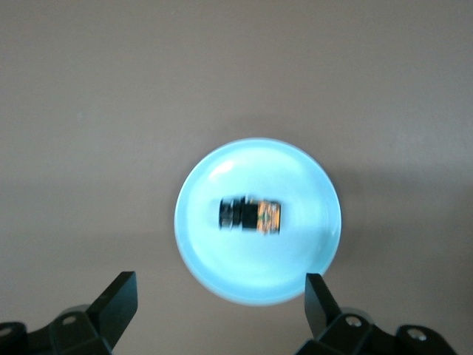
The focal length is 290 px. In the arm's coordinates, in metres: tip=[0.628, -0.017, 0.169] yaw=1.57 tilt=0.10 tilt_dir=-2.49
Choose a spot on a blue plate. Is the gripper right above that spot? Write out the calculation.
Blue plate: at (222, 267)
Where the gripper would land: (239, 232)
Error right in the image: about -0.021 m
Error up in the image: about -0.042 m
Image right, in the arm's axes = (cos(yaw), sin(yaw)) = (cos(1.57), sin(1.57)) = (0.001, 1.000)
Image up, in the arm's axes = (-sin(yaw), cos(yaw)) = (-1.000, 0.001)
Move = error right * image right + error up * image up = -0.021 * (0.001, 1.000) + (-0.042) * (-1.000, 0.001) = (0.042, -0.021) m
Target = tip + move = (0.628, -0.017) + (0.042, -0.021) = (0.670, -0.038) m
Length of the move = sqrt(0.042^2 + (-0.021)^2) = 0.047 m
Lined up (within 0.02 m)? 0.047 >= 0.02, so no
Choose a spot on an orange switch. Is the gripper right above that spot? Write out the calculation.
Orange switch: at (251, 215)
Where the gripper would land: (239, 232)
Error right in the image: about 0.015 m
Error up in the image: about 0.023 m
Image right, in the arm's axes = (cos(yaw), sin(yaw)) = (cos(1.57), sin(1.57)) = (0.001, 1.000)
Image up, in the arm's axes = (-sin(yaw), cos(yaw)) = (-1.000, 0.001)
Move = error right * image right + error up * image up = 0.015 * (0.001, 1.000) + 0.023 * (-1.000, 0.001) = (-0.023, 0.015) m
Target = tip + move = (0.628, -0.017) + (-0.023, 0.015) = (0.605, -0.002) m
Length of the move = sqrt((-0.023)^2 + 0.015^2) = 0.027 m
Lined up (within 0.02 m)? 0.027 >= 0.02, so no
